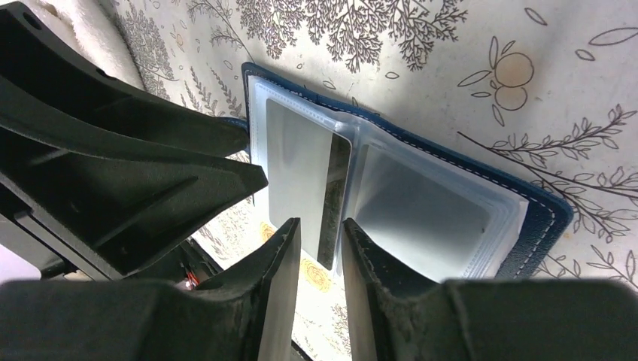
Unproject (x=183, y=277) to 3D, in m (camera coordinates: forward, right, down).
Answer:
(0.433, -0.186, 0.125)

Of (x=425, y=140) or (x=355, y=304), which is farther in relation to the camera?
(x=425, y=140)

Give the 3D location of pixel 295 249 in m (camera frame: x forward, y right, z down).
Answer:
(0.122, -0.010, 0.024)

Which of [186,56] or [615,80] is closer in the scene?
[615,80]

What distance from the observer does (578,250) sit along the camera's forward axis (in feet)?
0.326

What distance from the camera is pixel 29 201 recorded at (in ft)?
0.362

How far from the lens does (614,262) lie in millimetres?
94

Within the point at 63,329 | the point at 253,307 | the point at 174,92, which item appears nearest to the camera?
the point at 63,329

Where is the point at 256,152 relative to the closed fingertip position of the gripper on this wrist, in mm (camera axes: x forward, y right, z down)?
(41, -37, -37)

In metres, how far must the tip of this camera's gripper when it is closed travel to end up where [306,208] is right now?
0.028

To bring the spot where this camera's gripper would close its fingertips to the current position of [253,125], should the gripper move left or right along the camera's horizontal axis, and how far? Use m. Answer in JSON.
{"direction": "left", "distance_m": 0.037}

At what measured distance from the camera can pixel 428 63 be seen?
109 millimetres

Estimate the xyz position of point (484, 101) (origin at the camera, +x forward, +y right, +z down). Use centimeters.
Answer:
(10.1, 5.1, -2.6)

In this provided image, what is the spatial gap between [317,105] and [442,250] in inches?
3.14

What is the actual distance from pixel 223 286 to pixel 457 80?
0.092 m

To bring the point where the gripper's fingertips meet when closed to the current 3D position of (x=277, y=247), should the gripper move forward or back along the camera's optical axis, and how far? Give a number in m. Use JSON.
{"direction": "back", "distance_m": 0.046}

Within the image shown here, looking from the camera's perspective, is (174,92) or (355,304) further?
(174,92)

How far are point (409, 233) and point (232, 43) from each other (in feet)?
0.458

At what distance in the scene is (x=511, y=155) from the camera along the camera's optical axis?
0.102 meters

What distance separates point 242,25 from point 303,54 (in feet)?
0.152

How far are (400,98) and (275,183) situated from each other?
9.2 centimetres

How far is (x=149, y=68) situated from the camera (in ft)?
0.928

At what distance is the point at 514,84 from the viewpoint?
0.094 m

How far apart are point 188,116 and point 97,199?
0.064 metres

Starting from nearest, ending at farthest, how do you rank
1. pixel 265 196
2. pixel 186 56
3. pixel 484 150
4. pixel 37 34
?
1. pixel 484 150
2. pixel 37 34
3. pixel 265 196
4. pixel 186 56

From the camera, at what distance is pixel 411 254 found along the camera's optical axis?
0.137m

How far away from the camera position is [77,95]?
15.2cm
